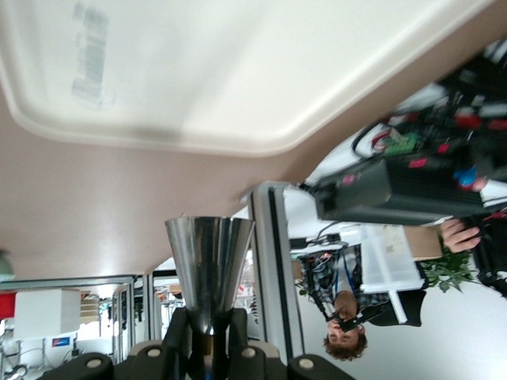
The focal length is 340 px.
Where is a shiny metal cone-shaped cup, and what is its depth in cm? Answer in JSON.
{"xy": [208, 246], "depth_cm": 14.5}
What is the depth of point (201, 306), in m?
0.15
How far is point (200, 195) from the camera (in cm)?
48.2
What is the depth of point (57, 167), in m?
0.35
